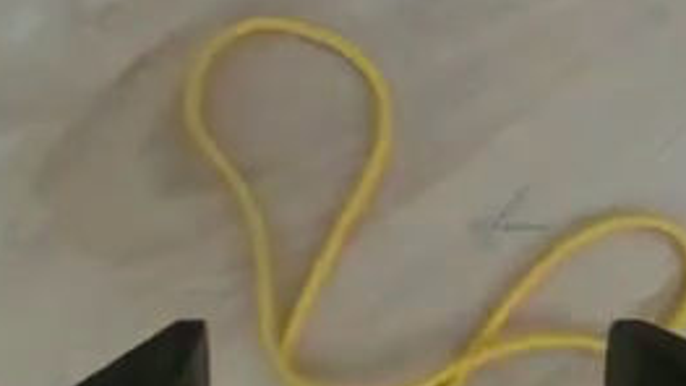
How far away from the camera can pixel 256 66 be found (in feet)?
0.472

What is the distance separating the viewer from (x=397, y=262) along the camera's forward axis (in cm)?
15.7

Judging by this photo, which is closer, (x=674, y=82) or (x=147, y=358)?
(x=147, y=358)

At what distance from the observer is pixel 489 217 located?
0.522ft

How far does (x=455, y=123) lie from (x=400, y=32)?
1.9 cm

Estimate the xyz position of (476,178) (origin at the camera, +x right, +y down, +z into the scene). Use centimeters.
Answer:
(2.4, -0.3, 15.7)

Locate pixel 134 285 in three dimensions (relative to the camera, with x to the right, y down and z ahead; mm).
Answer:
(-37, 16, 148)

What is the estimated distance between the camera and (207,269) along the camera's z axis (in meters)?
0.150

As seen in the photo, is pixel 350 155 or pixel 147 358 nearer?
pixel 147 358

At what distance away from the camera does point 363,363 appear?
0.528 ft

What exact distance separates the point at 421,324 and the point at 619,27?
0.066 m

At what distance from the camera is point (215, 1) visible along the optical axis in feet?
0.459

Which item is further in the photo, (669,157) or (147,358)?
(669,157)

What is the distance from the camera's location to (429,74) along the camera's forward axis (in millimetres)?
150

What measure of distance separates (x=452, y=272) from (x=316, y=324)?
0.090ft

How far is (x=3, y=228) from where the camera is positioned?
0.463 ft

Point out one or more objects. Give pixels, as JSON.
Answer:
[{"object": "yellow rubber band", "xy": [343, 236]}]

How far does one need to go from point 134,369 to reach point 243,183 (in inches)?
2.45
